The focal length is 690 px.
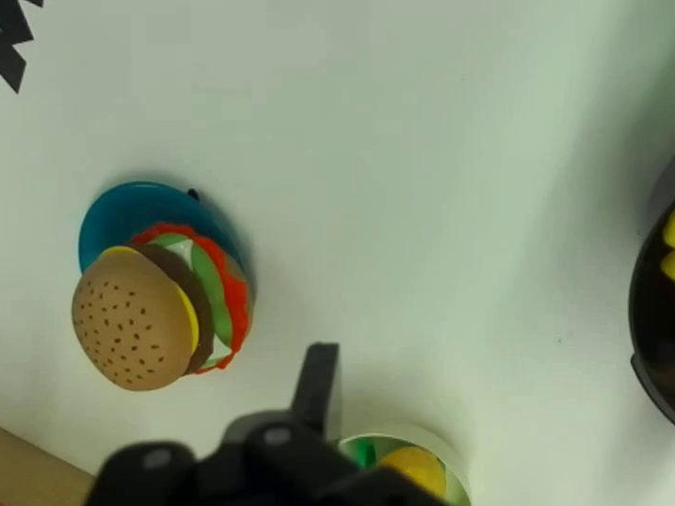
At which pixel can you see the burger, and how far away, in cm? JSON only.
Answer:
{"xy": [136, 320], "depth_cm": 30.1}

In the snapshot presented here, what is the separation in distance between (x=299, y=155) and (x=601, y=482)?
8.40 inches

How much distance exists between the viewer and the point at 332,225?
330 millimetres

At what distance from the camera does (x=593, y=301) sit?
295 millimetres

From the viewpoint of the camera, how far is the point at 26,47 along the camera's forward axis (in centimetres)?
36.2

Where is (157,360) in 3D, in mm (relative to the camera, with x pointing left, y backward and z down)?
(78, -305, 47)

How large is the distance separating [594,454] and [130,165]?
27.0 centimetres

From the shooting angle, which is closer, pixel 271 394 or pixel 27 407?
pixel 271 394

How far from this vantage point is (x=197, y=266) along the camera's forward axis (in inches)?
12.65

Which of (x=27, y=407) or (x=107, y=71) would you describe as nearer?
(x=107, y=71)

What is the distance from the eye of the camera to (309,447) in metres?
0.113

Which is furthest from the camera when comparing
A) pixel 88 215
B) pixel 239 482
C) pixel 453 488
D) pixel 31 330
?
pixel 31 330

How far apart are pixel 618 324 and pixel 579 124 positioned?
89 mm

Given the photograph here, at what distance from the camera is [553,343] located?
0.308 meters

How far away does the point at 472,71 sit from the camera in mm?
284

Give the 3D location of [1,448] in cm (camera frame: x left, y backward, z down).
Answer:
(20.8, -44.1, 12.2)

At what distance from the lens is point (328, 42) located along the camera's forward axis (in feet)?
0.994

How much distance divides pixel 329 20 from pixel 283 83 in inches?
1.39
